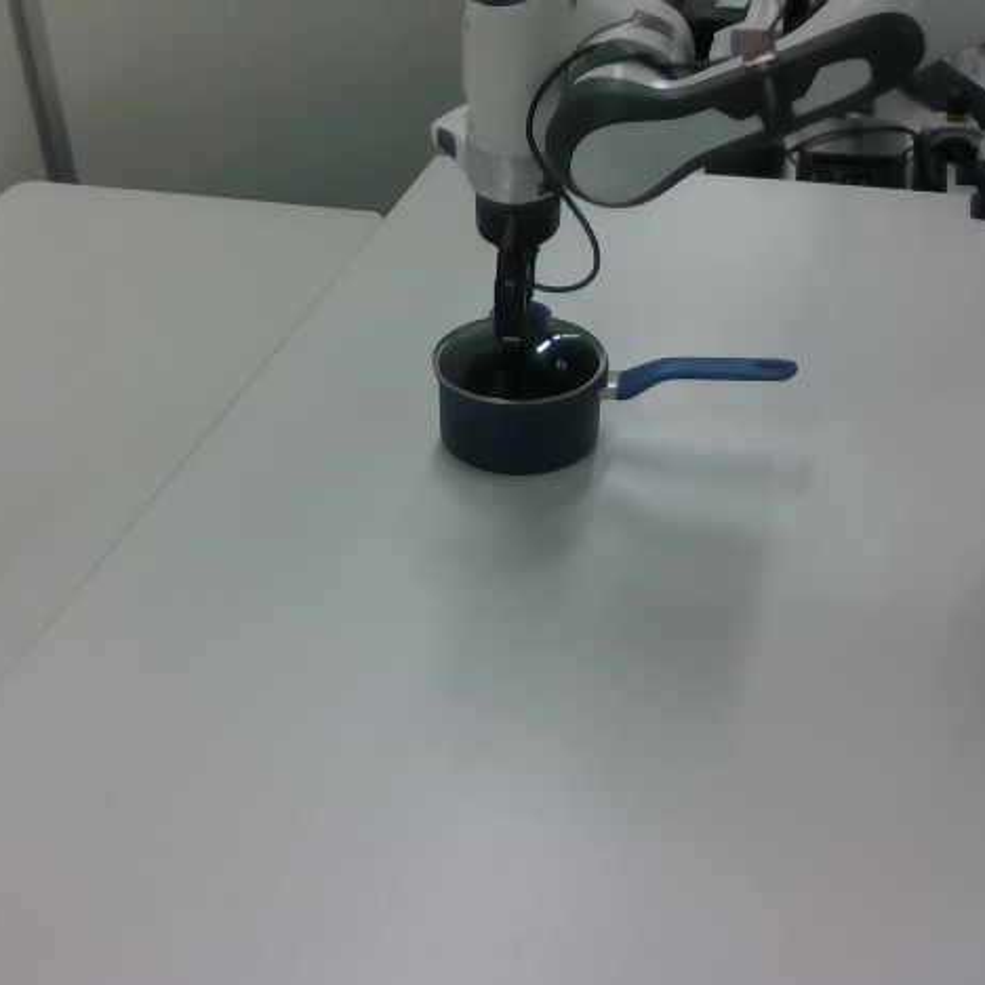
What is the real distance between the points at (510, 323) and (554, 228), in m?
0.092
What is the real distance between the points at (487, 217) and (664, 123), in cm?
23.3
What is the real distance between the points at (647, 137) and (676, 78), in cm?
7.0
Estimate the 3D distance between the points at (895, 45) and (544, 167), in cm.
28.7
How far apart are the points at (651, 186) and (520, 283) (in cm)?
19.6
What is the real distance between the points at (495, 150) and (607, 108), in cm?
14.8
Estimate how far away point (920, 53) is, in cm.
86.3
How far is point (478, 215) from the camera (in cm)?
112.2
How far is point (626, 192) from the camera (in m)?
0.941
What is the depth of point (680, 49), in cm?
96.7
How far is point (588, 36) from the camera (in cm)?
97.4
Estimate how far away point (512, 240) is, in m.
1.114
